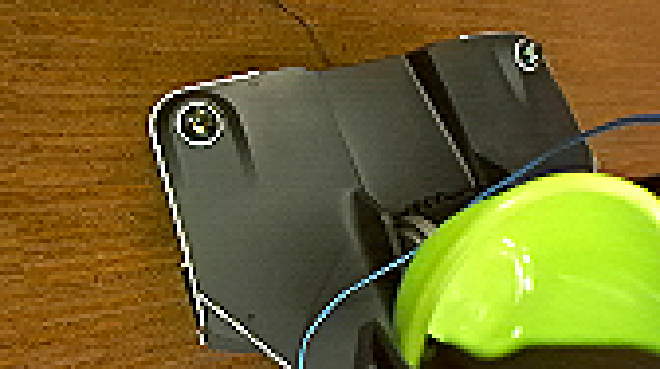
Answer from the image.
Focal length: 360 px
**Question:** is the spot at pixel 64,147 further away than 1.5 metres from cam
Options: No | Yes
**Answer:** No

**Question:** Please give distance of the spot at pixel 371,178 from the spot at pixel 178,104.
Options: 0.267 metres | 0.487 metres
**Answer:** 0.267 metres

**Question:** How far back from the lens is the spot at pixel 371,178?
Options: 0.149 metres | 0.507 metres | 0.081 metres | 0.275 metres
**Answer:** 0.507 metres

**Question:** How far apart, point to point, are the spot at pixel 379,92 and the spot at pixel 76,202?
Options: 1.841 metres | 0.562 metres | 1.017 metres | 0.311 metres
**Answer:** 0.562 metres

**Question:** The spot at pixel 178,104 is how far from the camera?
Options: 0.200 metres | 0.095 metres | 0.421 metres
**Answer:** 0.421 metres

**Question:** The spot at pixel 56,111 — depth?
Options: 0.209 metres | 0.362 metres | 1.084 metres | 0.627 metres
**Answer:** 0.627 metres

